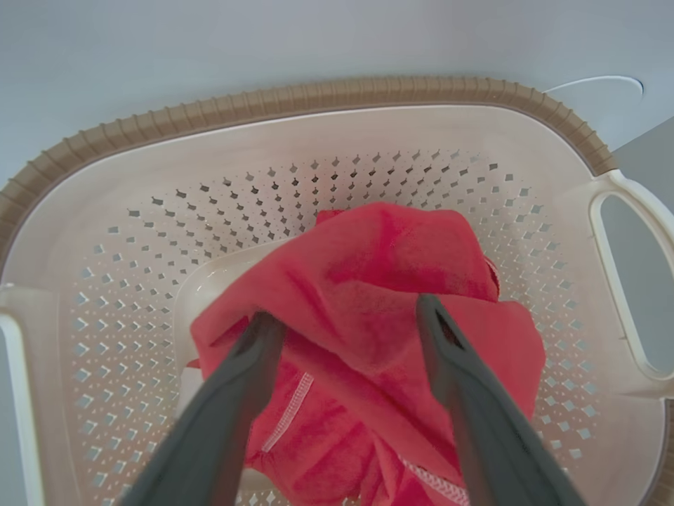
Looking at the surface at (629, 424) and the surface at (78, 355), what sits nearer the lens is the surface at (629, 424).
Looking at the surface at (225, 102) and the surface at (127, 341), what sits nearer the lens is the surface at (225, 102).
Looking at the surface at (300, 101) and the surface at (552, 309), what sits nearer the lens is the surface at (300, 101).
